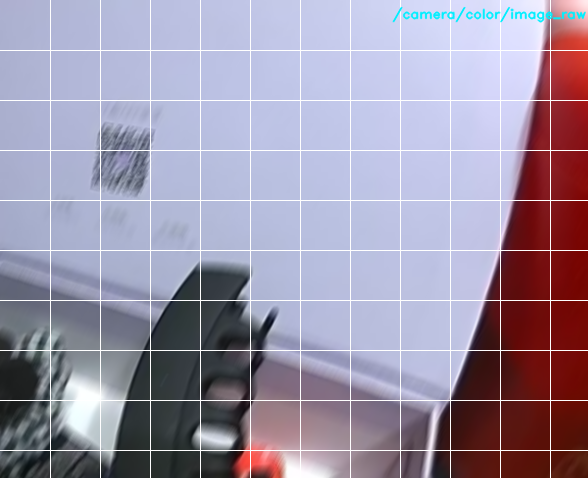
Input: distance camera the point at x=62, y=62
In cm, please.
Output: 15.9
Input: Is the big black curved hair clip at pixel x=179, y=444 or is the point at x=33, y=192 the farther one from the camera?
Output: point at x=33, y=192
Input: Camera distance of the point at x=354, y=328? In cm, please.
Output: 14.9
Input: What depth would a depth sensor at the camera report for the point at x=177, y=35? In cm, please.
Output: 15.0
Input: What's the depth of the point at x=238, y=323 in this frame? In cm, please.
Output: 13.5
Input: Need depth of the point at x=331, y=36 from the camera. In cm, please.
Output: 14.1
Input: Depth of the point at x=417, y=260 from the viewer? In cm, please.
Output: 14.3
